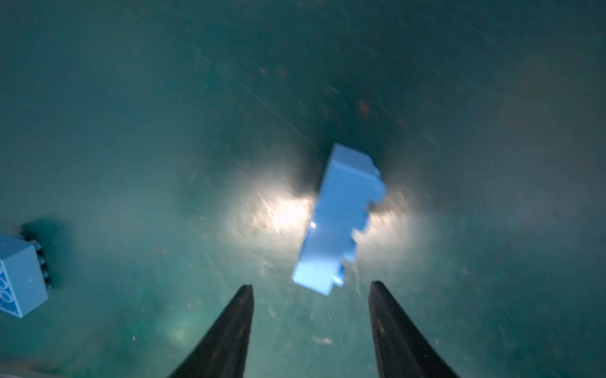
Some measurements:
The light blue brick at x=338, y=216 appears at a camera distance of 93mm.
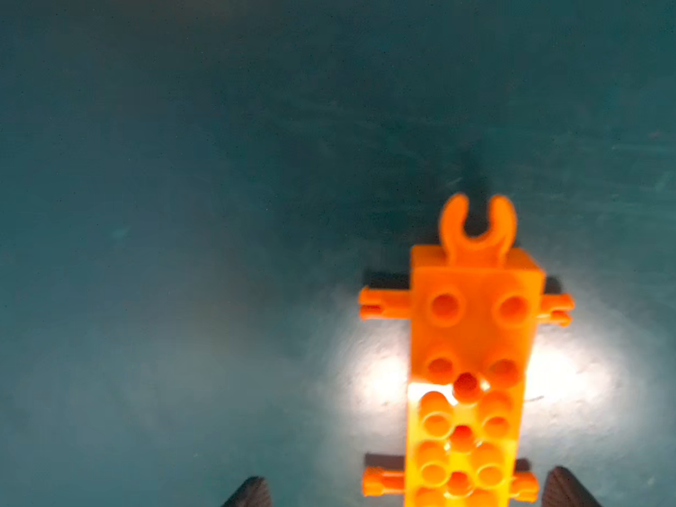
The orange brick at x=469, y=372 appears at a camera distance of 93mm.
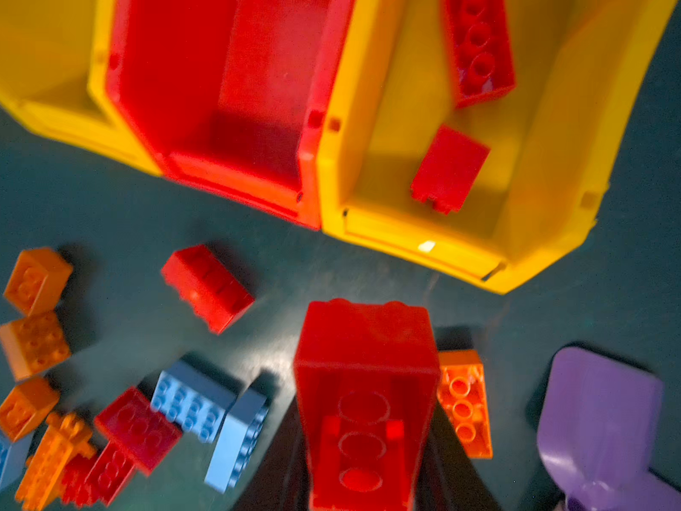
The long red brick at x=476, y=48 appears at a camera distance of 156mm.
